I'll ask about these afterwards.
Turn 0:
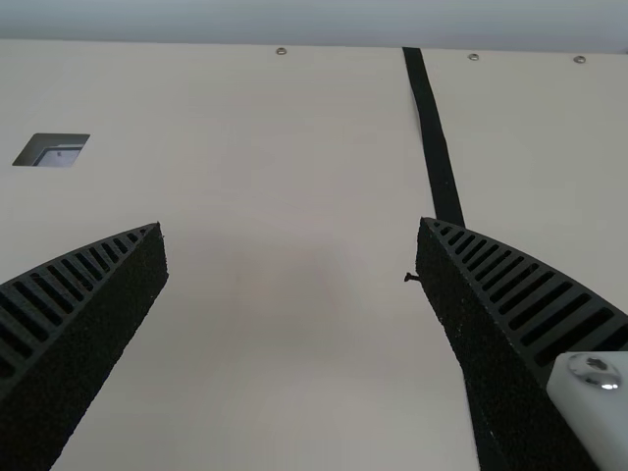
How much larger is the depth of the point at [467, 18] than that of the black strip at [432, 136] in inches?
4.3
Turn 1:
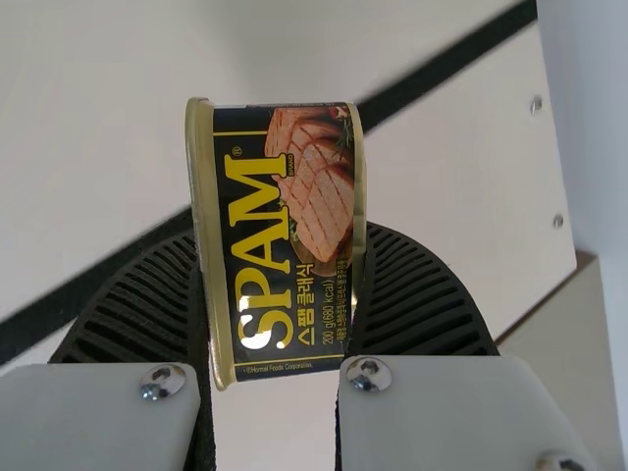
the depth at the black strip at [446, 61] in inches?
12.1
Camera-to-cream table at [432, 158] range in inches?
13.0
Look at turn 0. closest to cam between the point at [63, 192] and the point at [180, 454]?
point at [180, 454]
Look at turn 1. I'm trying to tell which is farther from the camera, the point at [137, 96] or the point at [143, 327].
point at [137, 96]
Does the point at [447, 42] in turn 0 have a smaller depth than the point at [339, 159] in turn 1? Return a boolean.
false
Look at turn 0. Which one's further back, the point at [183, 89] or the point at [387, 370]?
point at [183, 89]
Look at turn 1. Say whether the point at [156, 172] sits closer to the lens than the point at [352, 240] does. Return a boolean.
false
